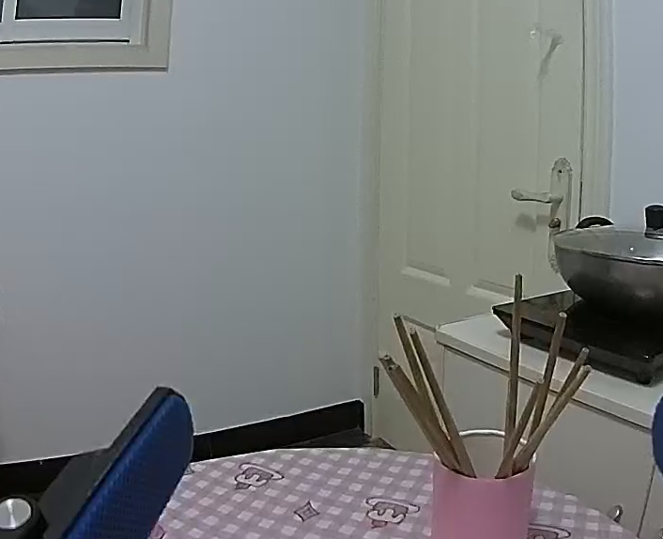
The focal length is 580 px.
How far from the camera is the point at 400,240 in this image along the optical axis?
1822 mm

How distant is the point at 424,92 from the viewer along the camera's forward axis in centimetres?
164.0

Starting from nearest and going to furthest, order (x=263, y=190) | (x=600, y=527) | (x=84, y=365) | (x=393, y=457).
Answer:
1. (x=600, y=527)
2. (x=393, y=457)
3. (x=84, y=365)
4. (x=263, y=190)

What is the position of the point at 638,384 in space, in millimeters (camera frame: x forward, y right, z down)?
(623, 364, 146)

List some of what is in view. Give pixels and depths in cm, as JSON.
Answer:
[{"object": "pink cup", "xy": [482, 518], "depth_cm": 40.2}]

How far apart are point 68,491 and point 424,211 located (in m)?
1.66

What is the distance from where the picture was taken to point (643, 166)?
1.02 metres

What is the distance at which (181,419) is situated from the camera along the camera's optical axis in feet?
0.37

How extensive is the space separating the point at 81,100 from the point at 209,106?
402 mm

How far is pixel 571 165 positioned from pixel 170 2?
1.25 meters

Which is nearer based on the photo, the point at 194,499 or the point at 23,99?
the point at 194,499

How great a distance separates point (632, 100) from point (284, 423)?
153.2 cm

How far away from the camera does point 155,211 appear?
1.70 m

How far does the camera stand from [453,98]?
1.53 m

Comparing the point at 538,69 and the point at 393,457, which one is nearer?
the point at 393,457

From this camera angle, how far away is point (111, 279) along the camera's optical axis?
5.480 ft

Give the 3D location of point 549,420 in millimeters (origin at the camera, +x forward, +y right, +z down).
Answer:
(356, 141, 102)

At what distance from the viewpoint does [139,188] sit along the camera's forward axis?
5.455ft
